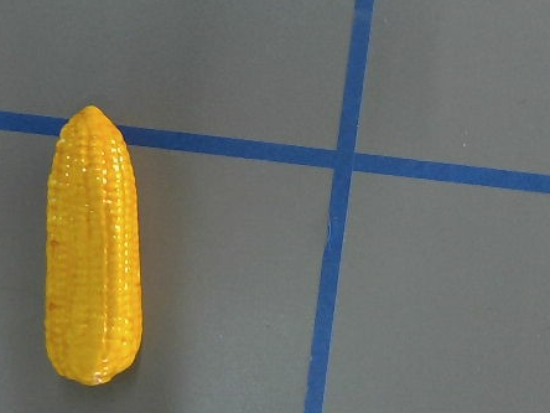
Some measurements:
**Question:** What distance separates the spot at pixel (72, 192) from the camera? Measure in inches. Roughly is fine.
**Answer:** That's 11 in.

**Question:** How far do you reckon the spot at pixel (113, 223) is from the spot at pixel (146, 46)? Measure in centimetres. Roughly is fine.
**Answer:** Around 10 cm, point to point.

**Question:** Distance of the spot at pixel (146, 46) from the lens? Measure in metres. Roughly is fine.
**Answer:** The depth is 0.30 m.

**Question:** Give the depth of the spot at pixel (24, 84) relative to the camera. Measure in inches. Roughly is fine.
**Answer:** It's roughly 12 in from the lens.

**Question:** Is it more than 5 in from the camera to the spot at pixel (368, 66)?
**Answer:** yep

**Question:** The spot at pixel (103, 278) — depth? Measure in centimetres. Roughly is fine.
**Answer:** Estimated at 27 cm.

